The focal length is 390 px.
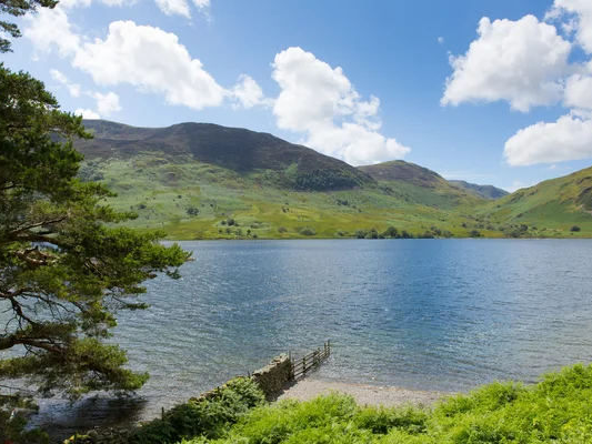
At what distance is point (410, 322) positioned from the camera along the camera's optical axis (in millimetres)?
60841

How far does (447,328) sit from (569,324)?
18301 millimetres

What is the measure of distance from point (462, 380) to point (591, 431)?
89.0ft

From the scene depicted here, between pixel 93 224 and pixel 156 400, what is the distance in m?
19.6

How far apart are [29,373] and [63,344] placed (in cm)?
278

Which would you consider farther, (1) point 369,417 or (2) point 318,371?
(2) point 318,371

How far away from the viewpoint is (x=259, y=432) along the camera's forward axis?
57.4 feet

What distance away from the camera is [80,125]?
19614 mm

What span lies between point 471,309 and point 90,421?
6229 centimetres

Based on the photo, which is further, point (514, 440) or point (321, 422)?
point (321, 422)

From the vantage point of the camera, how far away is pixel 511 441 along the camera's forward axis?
44.5 feet

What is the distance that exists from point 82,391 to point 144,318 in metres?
38.7

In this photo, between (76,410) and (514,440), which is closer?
(514,440)

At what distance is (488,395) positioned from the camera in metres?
21.1

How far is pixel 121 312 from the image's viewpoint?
66672 mm

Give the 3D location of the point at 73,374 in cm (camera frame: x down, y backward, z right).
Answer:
(933, -2413, -1355)

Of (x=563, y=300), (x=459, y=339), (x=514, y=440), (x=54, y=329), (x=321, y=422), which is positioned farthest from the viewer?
(x=563, y=300)

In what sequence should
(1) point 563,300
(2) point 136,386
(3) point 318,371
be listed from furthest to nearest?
(1) point 563,300 → (3) point 318,371 → (2) point 136,386

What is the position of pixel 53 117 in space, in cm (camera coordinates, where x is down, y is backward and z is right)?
(-485, -1828, -1118)

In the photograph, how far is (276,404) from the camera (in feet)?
80.6

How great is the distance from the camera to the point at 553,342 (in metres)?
49.0

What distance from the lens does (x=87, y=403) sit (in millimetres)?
32469

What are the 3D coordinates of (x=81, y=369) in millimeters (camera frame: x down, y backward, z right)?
(9047, -24278, -13159)
